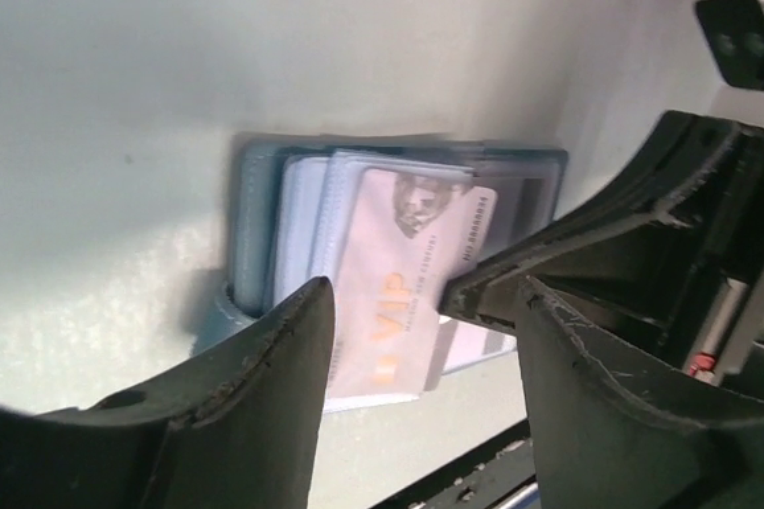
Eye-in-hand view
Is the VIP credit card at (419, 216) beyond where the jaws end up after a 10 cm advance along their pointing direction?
no
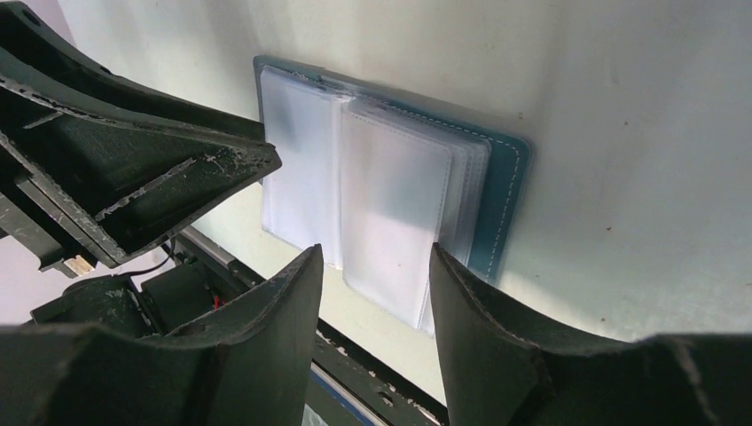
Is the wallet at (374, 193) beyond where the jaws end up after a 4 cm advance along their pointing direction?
no
